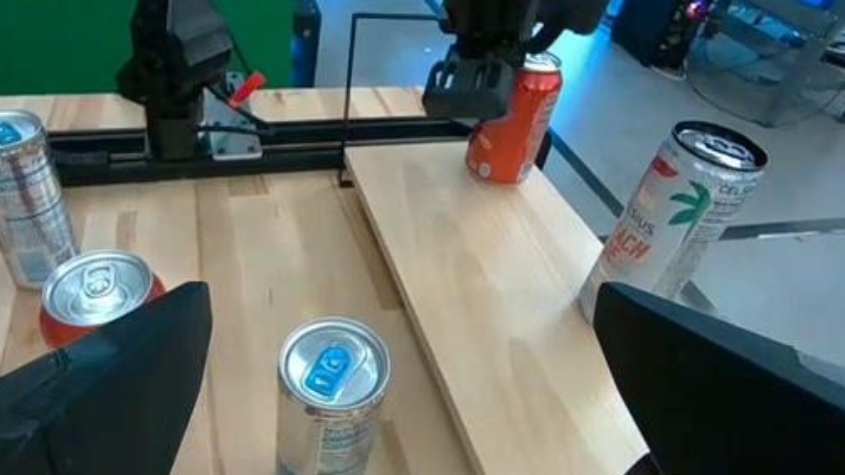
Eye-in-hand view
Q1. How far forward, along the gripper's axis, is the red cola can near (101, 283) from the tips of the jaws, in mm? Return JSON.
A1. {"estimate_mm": 164}

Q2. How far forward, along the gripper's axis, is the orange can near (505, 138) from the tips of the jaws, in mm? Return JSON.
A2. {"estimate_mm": 409}

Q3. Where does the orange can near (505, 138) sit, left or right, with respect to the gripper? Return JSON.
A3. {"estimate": "right"}

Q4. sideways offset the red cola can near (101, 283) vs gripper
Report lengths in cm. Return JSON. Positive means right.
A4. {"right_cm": -15.1}

